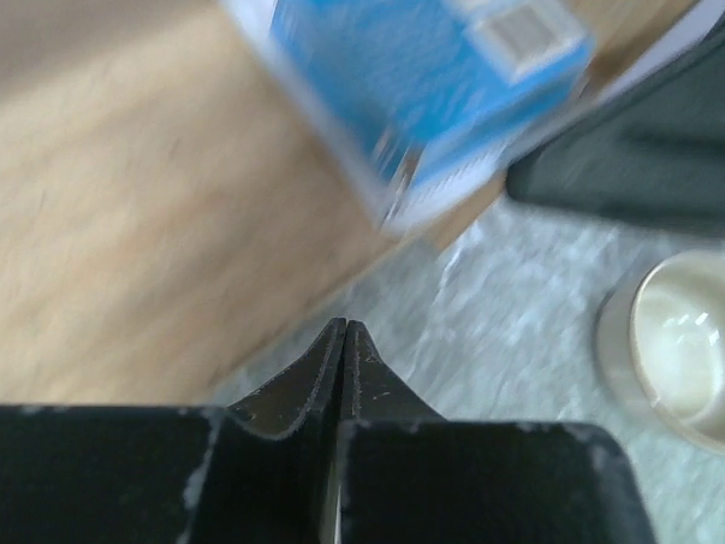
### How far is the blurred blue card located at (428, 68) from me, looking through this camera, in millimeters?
About 137 millimeters.

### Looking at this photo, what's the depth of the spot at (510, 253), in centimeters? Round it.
About 39 centimeters.

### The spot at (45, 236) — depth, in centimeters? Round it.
About 13 centimeters.

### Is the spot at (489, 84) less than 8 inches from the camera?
Yes.

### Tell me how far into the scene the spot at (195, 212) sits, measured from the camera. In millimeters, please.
About 135 millimeters.

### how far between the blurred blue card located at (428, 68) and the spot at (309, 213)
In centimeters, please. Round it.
About 5 centimeters.

